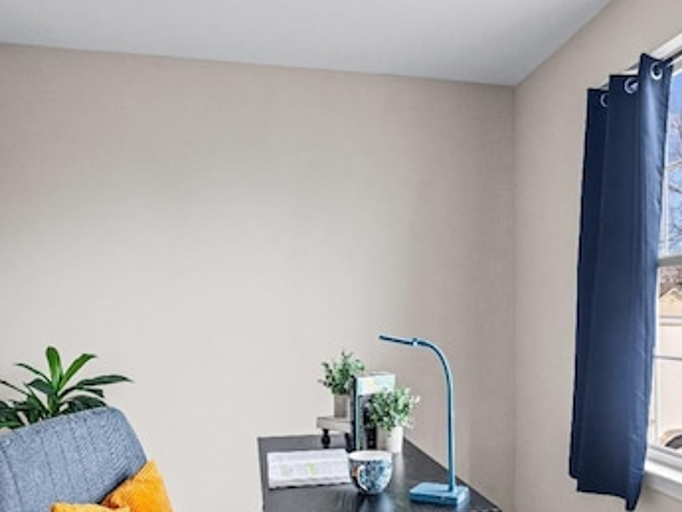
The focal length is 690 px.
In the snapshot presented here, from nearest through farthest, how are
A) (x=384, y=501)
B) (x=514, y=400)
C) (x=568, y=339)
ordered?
(x=384, y=501), (x=568, y=339), (x=514, y=400)

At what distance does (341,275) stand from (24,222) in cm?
161

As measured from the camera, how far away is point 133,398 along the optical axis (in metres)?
3.59

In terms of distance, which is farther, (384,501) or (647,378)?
(647,378)

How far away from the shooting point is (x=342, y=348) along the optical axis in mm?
3779

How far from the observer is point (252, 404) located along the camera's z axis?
145 inches

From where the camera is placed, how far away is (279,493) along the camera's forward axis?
192 centimetres

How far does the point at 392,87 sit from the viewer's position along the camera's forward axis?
398cm

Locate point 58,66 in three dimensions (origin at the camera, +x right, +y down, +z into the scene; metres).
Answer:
(-1.41, -0.94, 3.71)

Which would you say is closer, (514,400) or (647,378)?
(647,378)

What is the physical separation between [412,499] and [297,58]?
8.59ft

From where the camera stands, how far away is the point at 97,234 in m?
3.65

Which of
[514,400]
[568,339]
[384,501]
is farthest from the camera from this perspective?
[514,400]

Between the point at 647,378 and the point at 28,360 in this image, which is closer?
the point at 647,378

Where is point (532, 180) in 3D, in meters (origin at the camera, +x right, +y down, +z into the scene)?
(1.05, -0.41, 3.77)

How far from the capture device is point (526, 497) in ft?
12.1

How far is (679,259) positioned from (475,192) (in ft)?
4.94

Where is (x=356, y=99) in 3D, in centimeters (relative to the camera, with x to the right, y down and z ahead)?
(10, -86, 394)

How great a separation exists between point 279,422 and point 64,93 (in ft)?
6.56

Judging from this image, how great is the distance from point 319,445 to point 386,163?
1.89m

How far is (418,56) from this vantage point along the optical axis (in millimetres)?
3706

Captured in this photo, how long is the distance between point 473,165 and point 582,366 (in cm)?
151

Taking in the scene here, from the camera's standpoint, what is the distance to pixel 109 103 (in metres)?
3.73
